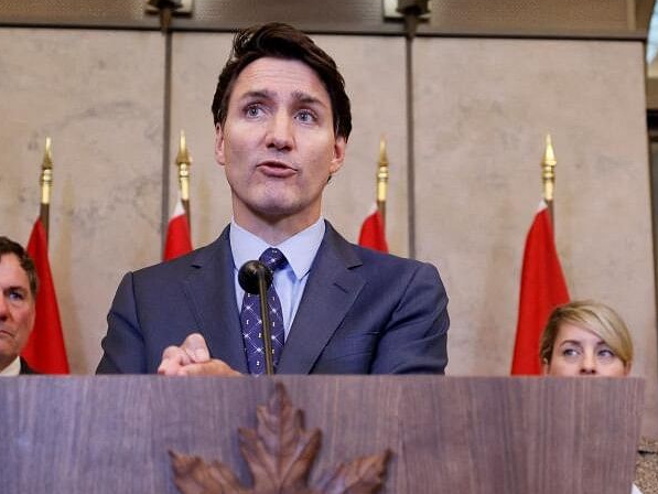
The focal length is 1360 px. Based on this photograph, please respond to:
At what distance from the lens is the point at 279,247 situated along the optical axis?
198 centimetres

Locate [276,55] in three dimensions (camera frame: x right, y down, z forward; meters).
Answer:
(-0.08, -0.28, 2.01)

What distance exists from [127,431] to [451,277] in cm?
310

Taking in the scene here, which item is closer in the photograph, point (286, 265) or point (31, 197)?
point (286, 265)

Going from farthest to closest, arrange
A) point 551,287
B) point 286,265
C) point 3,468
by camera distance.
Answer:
point 551,287
point 286,265
point 3,468

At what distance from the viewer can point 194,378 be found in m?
1.31

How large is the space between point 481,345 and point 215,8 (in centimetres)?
142

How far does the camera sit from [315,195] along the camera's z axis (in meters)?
1.99

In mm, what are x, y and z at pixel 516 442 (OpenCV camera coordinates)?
(185, 193, 1346)

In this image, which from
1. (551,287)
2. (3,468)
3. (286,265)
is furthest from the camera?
(551,287)

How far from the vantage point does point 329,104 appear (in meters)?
2.01

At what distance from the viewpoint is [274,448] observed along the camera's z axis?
4.27 ft

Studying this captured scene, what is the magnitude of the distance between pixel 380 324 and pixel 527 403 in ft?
1.88

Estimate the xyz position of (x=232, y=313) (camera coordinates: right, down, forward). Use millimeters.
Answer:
(-134, 92, 1879)

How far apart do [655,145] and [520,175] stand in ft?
2.19

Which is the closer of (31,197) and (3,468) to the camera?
(3,468)

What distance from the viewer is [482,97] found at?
4.53 metres

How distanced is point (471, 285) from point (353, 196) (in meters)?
0.47

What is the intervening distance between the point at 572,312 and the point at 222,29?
1.81m

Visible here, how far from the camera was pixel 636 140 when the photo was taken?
4539 millimetres

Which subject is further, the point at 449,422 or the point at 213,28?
the point at 213,28

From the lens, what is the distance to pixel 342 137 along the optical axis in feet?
6.98

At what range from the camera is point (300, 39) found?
6.50 feet
